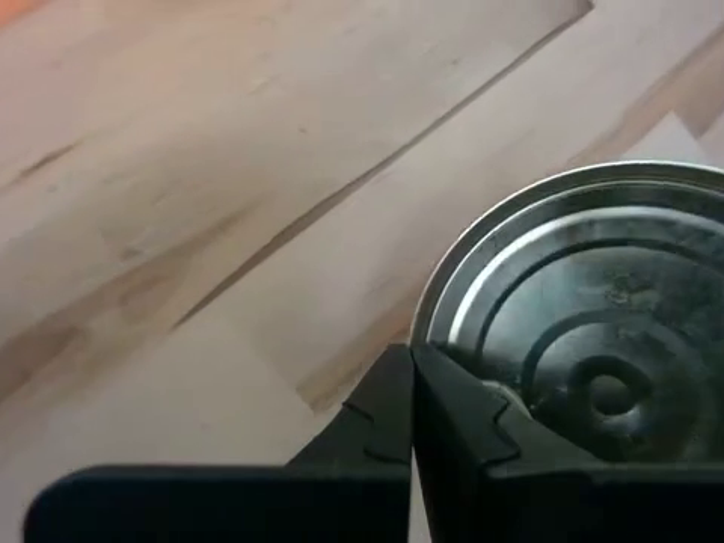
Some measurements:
pixel x=251, y=382 camera distance (m) = 0.134
pixel x=151, y=358 camera distance (m) = 0.130
pixel x=303, y=403 camera distance (m) = 0.136
pixel x=267, y=148 camera distance (m) = 0.140
pixel x=20, y=222 camera distance (m) = 0.127
pixel x=718, y=157 camera distance (m) = 0.167
